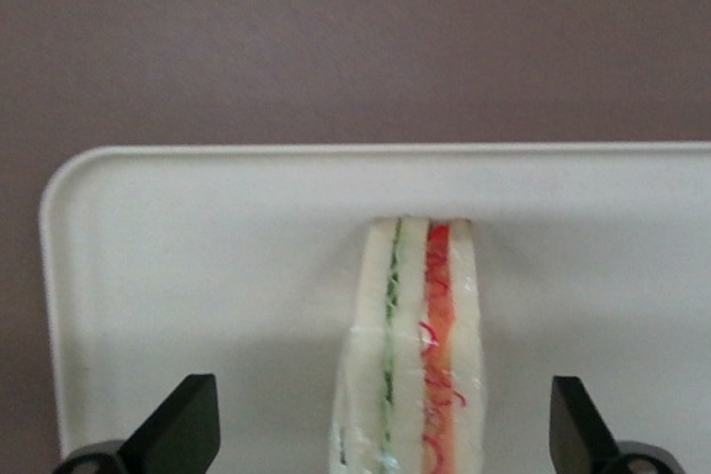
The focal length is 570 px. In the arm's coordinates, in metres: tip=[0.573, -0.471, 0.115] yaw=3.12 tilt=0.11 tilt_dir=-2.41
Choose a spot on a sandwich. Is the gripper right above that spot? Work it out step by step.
Sandwich: at (410, 387)
Where the gripper would land: (387, 335)
Error right in the image ≈ 0.007 m
Error up in the image ≈ -0.018 m
Image right, in the arm's axes = (cos(yaw), sin(yaw)) = (cos(3.12), sin(3.12)) = (-1.000, 0.022)
Image up, in the arm's axes = (-sin(yaw), cos(yaw)) = (-0.022, -1.000)
Move = error right × image right + error up × image up = 0.007 × (-1.000, 0.022) + (-0.018) × (-0.022, -1.000) = (-0.007, 0.018) m
Goal = tip + move = (0.573, -0.471) + (-0.007, 0.018) = (0.566, -0.453) m
Distance to move = √((-0.007)² + 0.018²) = 0.019 m
Lined up (within 0.02 m)? 0.019 < 0.02, so yes
